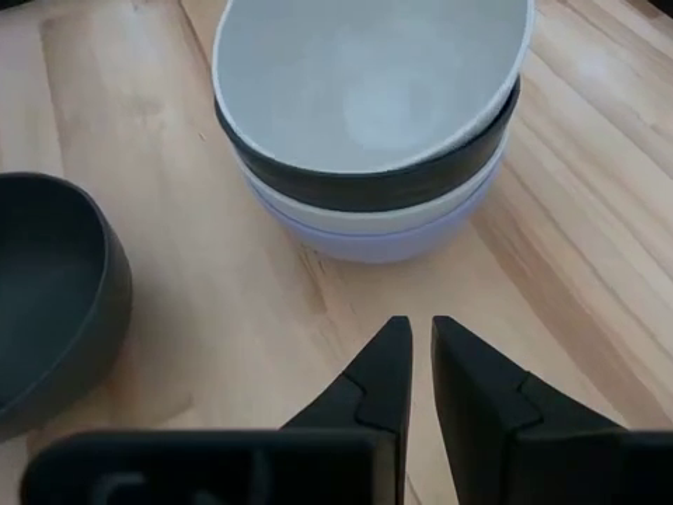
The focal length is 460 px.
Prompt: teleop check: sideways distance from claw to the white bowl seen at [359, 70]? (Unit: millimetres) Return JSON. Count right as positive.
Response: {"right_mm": -25}

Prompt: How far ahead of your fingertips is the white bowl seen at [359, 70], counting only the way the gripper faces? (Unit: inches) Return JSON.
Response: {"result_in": 7.2}

